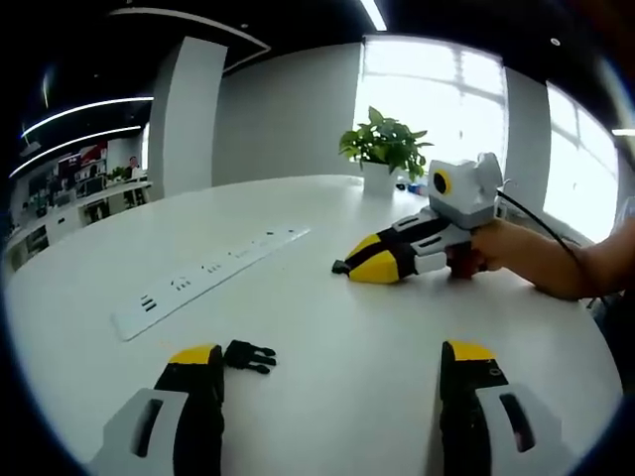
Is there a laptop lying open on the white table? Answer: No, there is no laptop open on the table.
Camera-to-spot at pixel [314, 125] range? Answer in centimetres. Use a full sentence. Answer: The spot at pixel [314, 125] has a depth from the camera of 213.5cm.
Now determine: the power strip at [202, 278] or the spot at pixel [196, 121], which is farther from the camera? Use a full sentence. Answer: Of the power strip at [202, 278] and the spot at pixel [196, 121], the more remote from the camera is the spot at pixel [196, 121].
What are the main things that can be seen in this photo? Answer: White table, power strip, potted plant, grippers, black buckle piece, person's arm, windows
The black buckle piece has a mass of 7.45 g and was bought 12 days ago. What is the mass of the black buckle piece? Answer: 7.45 g
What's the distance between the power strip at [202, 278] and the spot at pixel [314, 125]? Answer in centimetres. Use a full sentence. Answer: The direct distance between the power strip at [202, 278] and the spot at pixel [314, 125] works out to 243.2cm.
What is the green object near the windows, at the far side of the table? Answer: A potted plant
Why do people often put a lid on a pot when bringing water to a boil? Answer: A lid traps heat and steam, so the water boils sooner.
